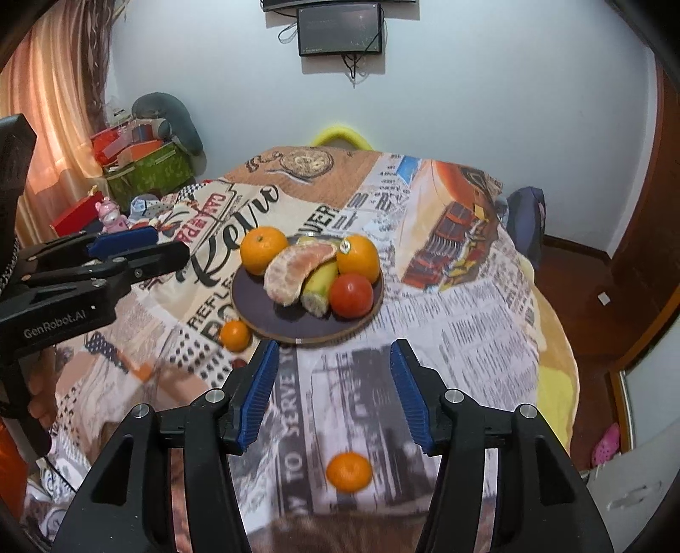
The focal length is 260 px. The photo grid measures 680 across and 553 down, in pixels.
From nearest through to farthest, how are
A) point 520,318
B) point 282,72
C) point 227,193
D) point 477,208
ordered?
point 520,318 → point 477,208 → point 227,193 → point 282,72

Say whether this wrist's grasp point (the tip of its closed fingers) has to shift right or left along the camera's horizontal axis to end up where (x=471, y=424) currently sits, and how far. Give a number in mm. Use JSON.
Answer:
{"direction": "right", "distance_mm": 39}

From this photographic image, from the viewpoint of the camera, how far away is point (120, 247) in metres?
0.143

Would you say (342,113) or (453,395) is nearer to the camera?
(453,395)

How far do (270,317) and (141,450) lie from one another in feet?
0.853

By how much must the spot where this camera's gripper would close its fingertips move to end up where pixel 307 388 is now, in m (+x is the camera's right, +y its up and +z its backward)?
(-0.025, -0.068, -0.114)

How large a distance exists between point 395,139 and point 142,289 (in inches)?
50.99

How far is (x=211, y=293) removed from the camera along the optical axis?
33.7 cm

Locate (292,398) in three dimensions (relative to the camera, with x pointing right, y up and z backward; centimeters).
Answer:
(-3.8, -11.2, -23.4)

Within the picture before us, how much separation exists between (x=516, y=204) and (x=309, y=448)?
1.449 meters

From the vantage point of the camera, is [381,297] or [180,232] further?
[180,232]

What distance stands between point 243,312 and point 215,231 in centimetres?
20.2

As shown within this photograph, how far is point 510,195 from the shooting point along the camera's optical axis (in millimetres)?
1206

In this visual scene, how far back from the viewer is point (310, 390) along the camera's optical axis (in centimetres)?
24.3

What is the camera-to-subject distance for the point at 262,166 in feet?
1.903

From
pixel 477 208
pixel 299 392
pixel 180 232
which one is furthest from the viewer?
pixel 477 208

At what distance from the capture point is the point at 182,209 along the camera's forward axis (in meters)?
0.466

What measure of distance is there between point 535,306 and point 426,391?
1.133 feet

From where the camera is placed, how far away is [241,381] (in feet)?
0.279

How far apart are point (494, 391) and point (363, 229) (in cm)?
32.1

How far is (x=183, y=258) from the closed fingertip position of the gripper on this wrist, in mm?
105

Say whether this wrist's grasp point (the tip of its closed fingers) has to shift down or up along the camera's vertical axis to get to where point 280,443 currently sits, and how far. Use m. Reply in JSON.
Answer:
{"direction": "down", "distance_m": 0.108}

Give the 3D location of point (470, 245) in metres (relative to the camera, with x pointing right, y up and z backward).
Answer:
(0.237, 0.063, -0.405)

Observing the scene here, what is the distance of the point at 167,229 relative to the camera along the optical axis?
0.422 m

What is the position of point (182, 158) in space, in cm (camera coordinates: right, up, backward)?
(-95.1, 78.1, -134.5)

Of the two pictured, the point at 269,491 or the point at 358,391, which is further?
the point at 358,391

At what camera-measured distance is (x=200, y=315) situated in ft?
1.016
